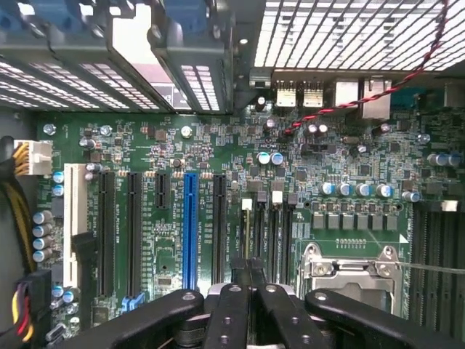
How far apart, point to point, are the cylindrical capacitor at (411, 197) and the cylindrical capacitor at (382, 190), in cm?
2.1 centimeters
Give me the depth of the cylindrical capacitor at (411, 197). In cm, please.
19.9 centimeters
